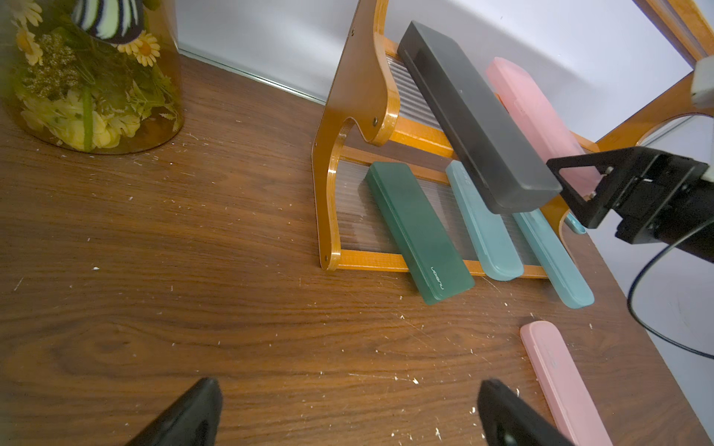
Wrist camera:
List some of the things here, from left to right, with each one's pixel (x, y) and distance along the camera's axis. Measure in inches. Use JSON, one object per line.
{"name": "wooden rack", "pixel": [372, 91], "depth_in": 7.9}
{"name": "green case", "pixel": [437, 270], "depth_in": 11.8}
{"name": "light blue case", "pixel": [498, 258], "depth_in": 14.7}
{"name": "pink case", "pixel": [526, 104], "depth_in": 12.5}
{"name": "light blue case", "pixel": [568, 282], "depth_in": 16.7}
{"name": "pink case", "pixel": [575, 414], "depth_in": 12.8}

